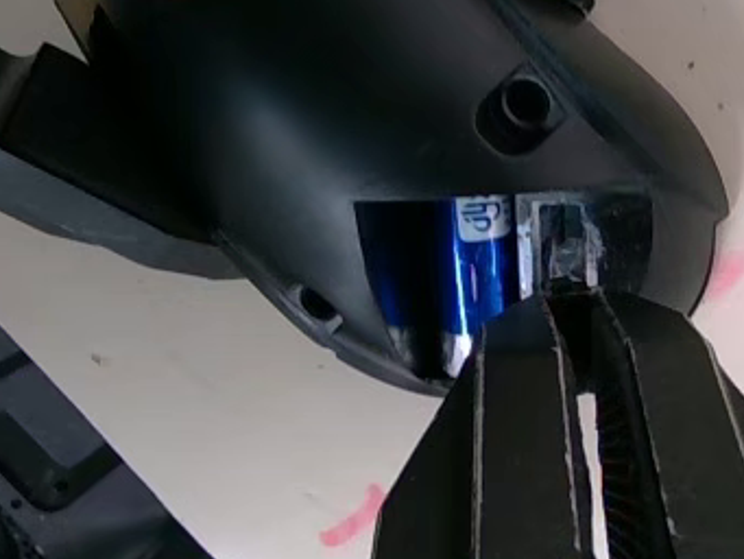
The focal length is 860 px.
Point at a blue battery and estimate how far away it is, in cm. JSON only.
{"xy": [474, 282], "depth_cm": 12.0}
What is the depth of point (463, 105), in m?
0.10
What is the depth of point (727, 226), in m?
0.13
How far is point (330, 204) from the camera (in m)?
0.11
